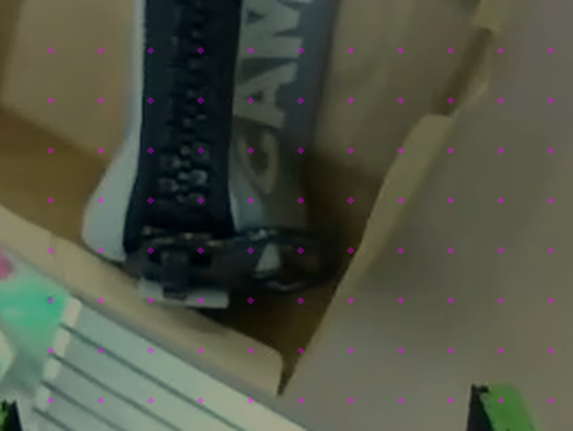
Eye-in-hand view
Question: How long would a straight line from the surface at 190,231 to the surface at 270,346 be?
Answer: 5.2 cm.

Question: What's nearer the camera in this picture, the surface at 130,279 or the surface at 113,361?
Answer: The surface at 130,279.

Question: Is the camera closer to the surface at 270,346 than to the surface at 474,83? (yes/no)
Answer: No.

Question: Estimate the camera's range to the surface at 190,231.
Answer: 22.6 cm.

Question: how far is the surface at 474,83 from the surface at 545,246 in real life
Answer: 11.5 cm.

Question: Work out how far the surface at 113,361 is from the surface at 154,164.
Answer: 36.6 cm.

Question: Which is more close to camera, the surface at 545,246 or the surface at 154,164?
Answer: The surface at 154,164.

